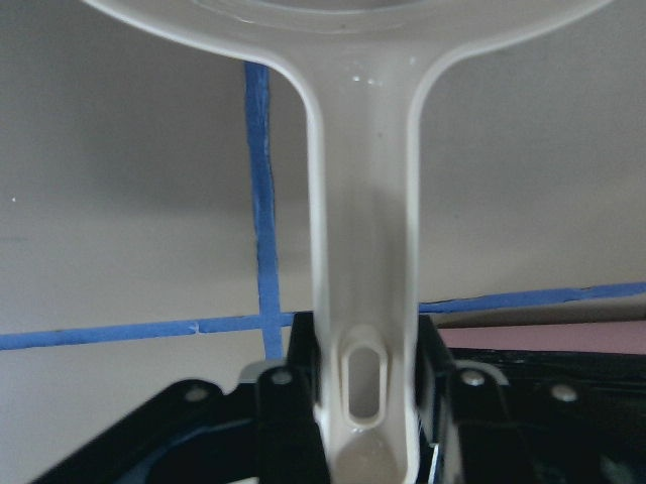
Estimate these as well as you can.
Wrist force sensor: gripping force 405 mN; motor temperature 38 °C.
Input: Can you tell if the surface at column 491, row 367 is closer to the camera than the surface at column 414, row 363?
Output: Yep
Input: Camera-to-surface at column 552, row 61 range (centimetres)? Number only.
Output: 20.7
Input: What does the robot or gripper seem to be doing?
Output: Holding a white object by its handle
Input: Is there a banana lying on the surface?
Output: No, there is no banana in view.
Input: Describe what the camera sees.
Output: A glossy white object with a long handle and a hanging hole is between the black fingers of a gripper, and it widens toward the top of the view. Behind it is a plain pale surface with strips of blue tape that cross each other. Part of something pink shows at the right edge.
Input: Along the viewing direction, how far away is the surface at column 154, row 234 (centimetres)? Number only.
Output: 21.6
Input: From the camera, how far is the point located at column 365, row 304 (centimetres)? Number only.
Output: 15.0
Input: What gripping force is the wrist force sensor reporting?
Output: 405 mN
